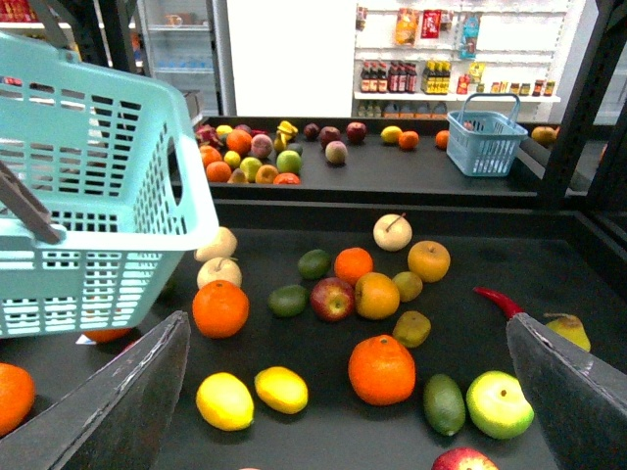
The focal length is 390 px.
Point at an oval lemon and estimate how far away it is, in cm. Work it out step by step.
Location: (281, 388)
Endpoints: (258, 374), (306, 406)
Apparent span = sqrt((306 - 258)^2 + (406 - 374)^2) = 58 px
True span ≈ 8.4 cm
Distance = focal length * true span / apparent span = 390 * 8.4 / 58 = 56.5 cm
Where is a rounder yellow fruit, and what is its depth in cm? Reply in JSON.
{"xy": [224, 399], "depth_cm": 51.5}
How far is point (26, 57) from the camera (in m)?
0.423
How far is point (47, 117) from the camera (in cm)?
47.5
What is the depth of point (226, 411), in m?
0.509
